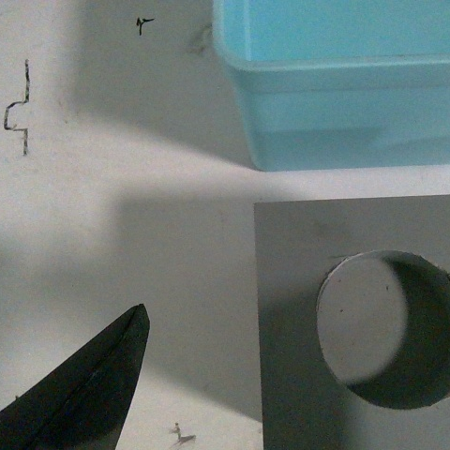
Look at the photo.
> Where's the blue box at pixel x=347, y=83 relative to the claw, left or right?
Right
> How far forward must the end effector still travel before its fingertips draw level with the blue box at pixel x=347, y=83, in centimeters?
Approx. 6.5 centimeters
